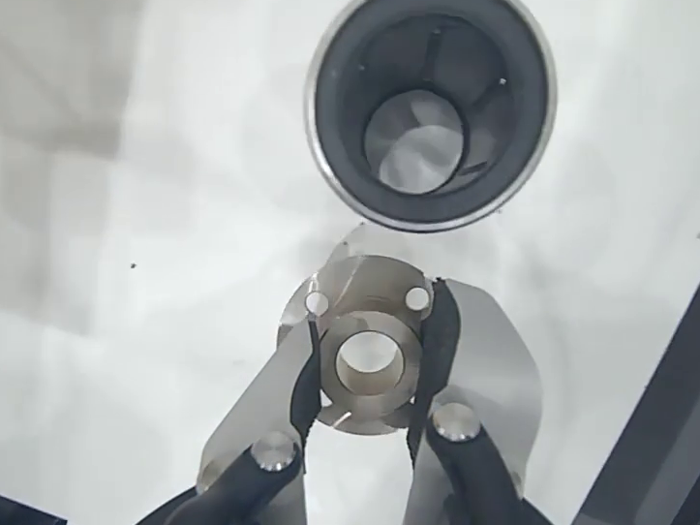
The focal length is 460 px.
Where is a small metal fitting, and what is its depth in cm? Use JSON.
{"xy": [365, 293], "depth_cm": 12.5}
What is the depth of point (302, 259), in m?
0.17
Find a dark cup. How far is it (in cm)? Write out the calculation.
Position in the image: (336, 109)
Edges: (306, 101), (556, 101)
Apparent span = 556 − 306 = 250 px
Actual span ≈ 5.2 cm
Depth = focal length × actual span / apparent span = 460 × 5.2 / 250 = 9.6 cm
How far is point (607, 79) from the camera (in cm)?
14.6
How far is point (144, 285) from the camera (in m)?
0.19
